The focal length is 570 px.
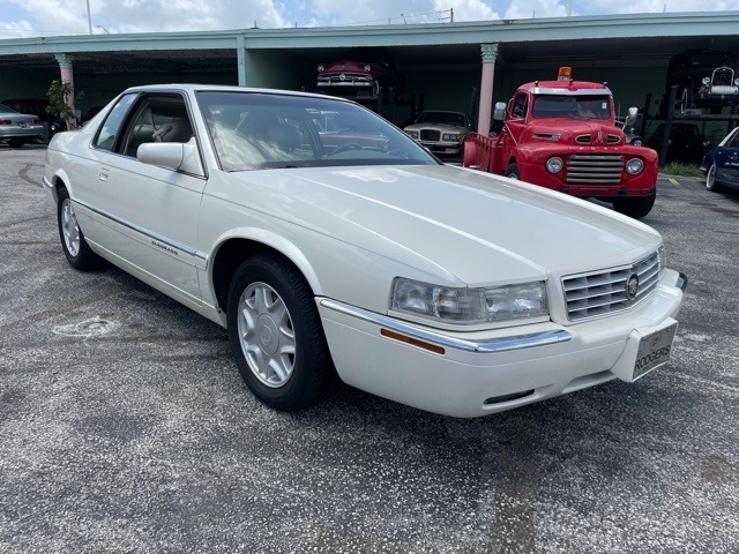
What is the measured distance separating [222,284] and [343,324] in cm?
97

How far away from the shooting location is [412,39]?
15.4m

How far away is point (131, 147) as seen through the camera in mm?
3639

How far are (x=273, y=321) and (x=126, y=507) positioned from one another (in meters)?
0.93

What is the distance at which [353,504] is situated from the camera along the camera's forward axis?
2.06m

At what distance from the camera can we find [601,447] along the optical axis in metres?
2.48

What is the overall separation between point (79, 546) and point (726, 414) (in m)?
2.85

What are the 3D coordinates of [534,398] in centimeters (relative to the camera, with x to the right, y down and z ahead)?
(60, 45, 209)

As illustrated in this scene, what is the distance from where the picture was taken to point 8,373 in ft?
9.75

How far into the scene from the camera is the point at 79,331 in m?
3.56

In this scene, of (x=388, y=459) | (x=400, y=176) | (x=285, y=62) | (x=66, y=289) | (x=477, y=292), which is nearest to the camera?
(x=477, y=292)

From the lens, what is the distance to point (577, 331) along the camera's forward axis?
2.11 metres

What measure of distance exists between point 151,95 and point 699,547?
3.69 metres

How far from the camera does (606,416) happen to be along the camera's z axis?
2.75m

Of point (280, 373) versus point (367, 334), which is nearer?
point (367, 334)

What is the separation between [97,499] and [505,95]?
23.7 meters

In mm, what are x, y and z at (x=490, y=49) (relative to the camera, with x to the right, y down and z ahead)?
(3158, -5968, 14852)

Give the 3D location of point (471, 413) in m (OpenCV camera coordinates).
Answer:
(0.37, 0.49, 2.04)

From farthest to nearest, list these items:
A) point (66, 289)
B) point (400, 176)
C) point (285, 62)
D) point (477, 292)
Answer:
point (285, 62), point (66, 289), point (400, 176), point (477, 292)

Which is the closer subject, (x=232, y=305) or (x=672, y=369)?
(x=232, y=305)

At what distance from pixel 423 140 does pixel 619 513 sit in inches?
553

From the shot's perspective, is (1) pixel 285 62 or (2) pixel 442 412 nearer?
(2) pixel 442 412

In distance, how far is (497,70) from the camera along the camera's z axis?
22.5 meters
